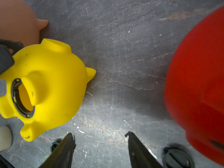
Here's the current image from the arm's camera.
Query: Tell me how to nudge the arm so it's aiming right at the red piggy bank seen at (204, 87). Reply in plain English.
Result: In the plane perpendicular to the gripper's axis, the tool must move to align with the red piggy bank seen at (204, 87) by 0.062 metres to the right and 0.061 metres up.
Query: the depth at the red piggy bank seen at (204, 87)? Reply in plain English.
Result: Looking through the camera, the red piggy bank seen at (204, 87) is about 0.056 metres away.
